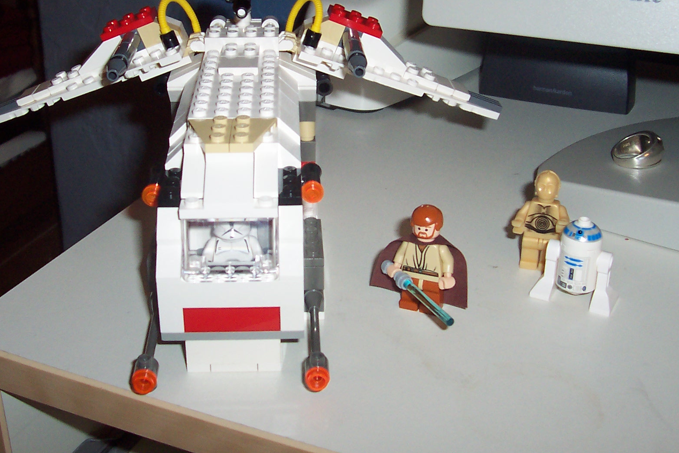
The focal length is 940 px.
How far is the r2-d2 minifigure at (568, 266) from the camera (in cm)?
35.8
